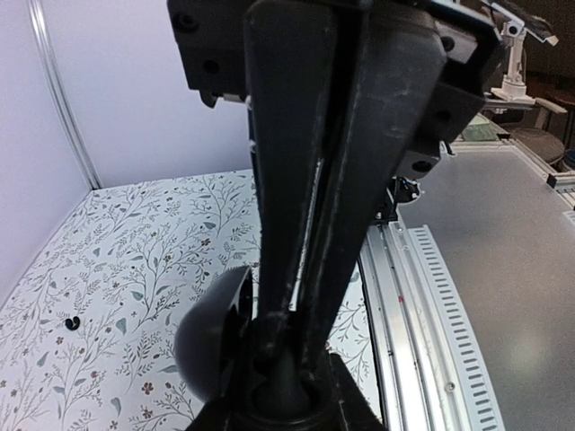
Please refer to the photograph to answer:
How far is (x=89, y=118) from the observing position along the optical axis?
72.2 cm

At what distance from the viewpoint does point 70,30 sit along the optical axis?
57.2 centimetres

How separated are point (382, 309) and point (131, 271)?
16.41 inches

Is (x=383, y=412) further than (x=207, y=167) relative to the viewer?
No

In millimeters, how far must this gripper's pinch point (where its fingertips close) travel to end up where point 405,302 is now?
333

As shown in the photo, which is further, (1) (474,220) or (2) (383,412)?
(1) (474,220)

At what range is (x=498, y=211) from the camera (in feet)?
1.616

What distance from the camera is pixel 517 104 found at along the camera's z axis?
950 millimetres

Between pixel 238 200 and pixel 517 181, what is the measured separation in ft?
2.079

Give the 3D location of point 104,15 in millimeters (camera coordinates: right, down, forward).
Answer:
(-446, -485, 561)

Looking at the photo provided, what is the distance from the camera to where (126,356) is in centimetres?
35.1

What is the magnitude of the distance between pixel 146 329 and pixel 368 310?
0.312m

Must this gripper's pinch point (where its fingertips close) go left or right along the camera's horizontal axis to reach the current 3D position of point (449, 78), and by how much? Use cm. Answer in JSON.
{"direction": "right", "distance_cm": 5.1}

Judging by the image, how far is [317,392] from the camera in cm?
6.7

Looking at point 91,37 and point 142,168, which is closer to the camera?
point 91,37

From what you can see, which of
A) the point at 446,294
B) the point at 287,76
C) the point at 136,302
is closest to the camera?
the point at 287,76

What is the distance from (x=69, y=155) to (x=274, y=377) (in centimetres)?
94.0

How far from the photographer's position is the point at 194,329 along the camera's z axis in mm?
61

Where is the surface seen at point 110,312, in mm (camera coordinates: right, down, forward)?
(-278, 161, 418)

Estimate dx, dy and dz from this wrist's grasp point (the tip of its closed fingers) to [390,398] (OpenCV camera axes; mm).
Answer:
(114, 150, 183)

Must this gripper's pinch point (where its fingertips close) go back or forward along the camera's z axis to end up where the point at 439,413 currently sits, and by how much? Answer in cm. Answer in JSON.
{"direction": "forward", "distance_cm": 15.4}

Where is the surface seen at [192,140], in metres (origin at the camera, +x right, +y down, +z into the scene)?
(-0.240, -0.185, 0.761)

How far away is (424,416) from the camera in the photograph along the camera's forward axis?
0.820ft

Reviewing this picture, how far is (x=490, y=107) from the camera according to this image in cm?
98.4

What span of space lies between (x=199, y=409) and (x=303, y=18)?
0.369m

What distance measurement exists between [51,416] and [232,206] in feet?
1.638

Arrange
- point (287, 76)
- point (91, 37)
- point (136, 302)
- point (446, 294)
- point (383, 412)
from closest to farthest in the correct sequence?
point (287, 76), point (383, 412), point (446, 294), point (136, 302), point (91, 37)
